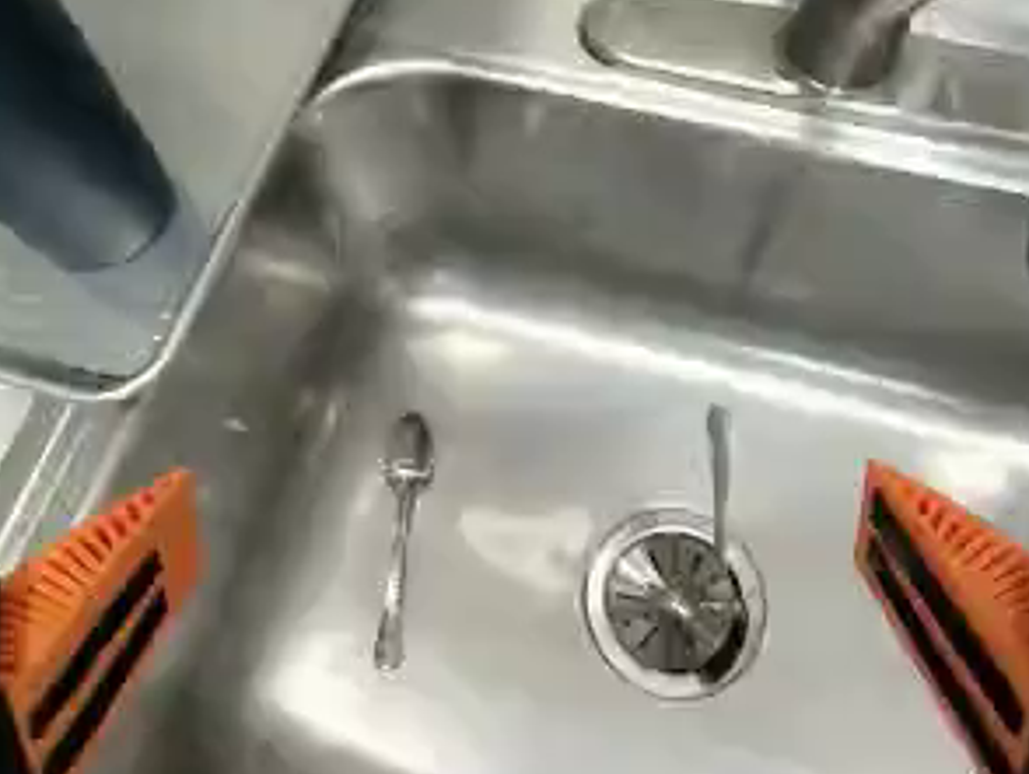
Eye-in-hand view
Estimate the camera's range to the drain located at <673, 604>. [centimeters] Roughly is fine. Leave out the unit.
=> 54
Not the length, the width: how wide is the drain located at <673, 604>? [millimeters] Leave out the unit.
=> 113
